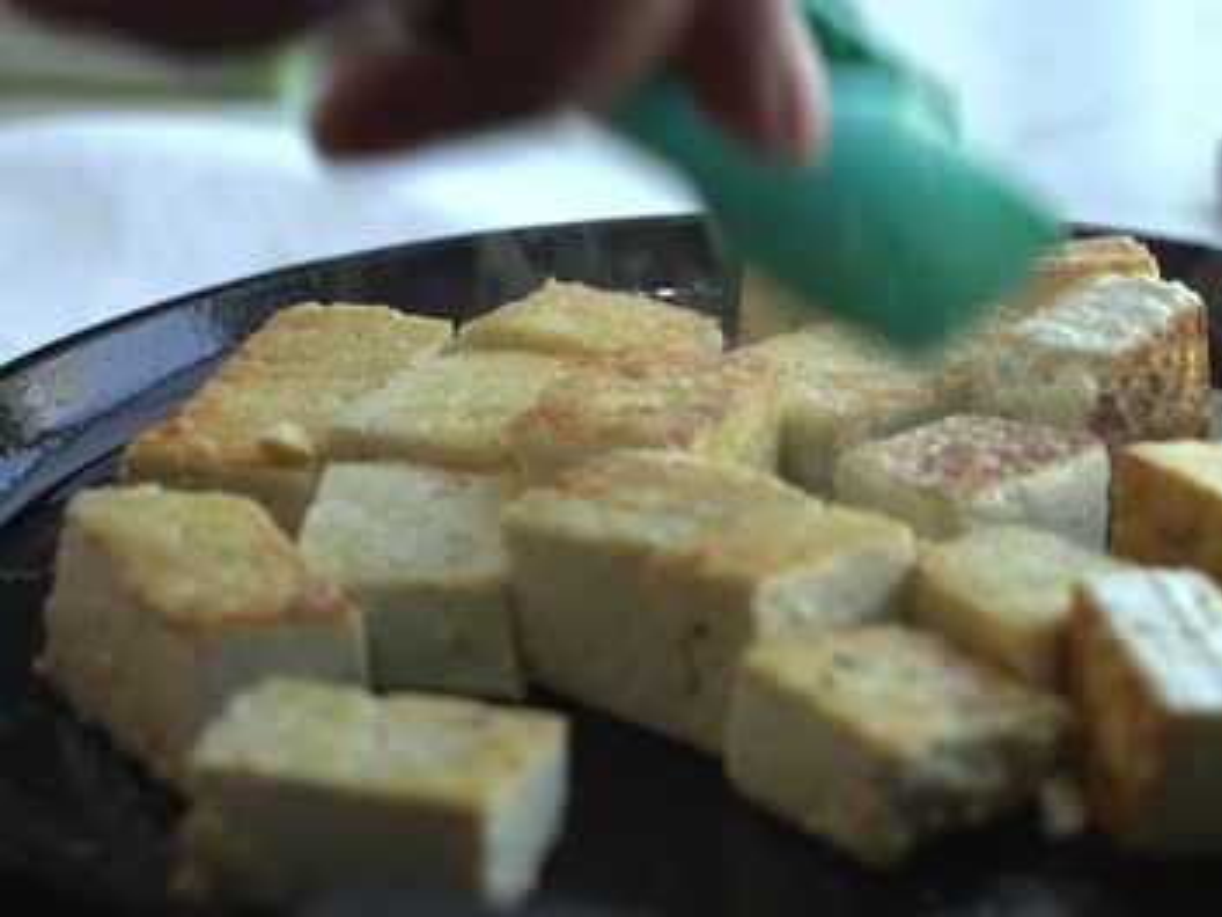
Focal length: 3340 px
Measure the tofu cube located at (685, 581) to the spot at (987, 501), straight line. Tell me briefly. About 3.3 centimeters.
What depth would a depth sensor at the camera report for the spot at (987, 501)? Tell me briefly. Roughly 30.8 centimeters.
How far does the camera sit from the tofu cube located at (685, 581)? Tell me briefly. 29.1 centimeters.
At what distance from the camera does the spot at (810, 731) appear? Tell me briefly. Close to 28.0 centimeters.
